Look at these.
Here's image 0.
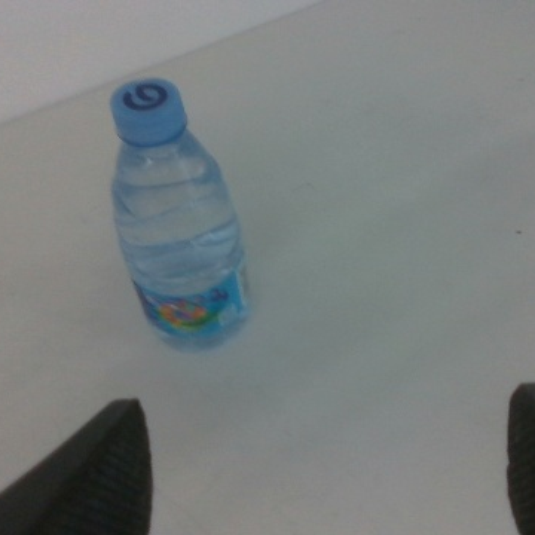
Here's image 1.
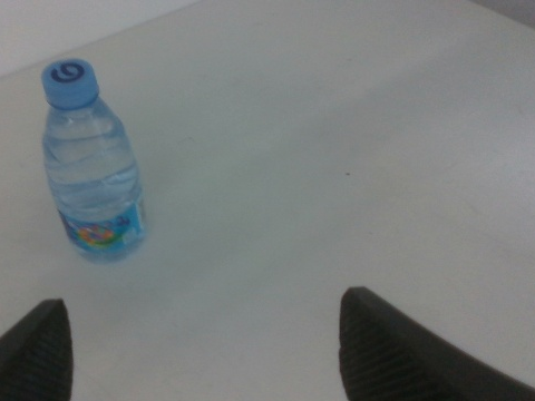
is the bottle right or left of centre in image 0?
Left.
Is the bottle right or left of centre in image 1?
Left.
